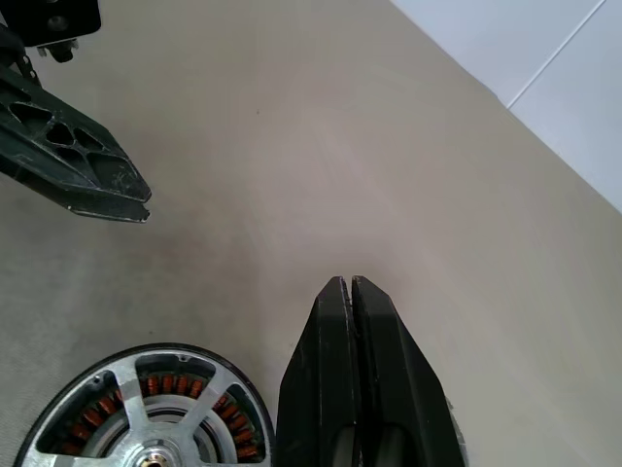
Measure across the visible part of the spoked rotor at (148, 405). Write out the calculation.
True size ~ 7.7 cm
Endpoints: (48, 405), (264, 405)
Apparent size = 264 - 48 = 216 px
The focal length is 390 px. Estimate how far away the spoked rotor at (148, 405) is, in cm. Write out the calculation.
Distance = focal length * true size / apparent size = 390 * 7.7 / 216 = 13.9 cm
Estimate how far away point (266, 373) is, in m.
0.194
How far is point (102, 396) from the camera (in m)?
0.143
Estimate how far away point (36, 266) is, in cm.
18.5
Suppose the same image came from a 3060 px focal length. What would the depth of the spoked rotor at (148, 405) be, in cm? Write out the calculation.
Distance = focal length * true size / apparent size = 3060 * 7.7 / 216 = 109.1 cm
